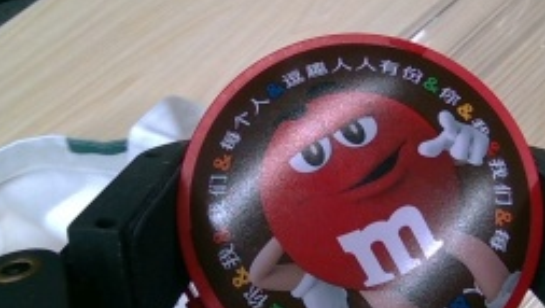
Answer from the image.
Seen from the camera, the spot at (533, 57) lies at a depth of 327 millimetres.
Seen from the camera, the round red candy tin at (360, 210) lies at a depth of 80 millimetres.
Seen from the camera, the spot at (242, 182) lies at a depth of 84 millimetres.
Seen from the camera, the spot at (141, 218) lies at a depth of 73 millimetres.
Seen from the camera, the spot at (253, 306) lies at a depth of 79 millimetres.
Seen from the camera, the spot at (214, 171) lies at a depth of 85 millimetres.
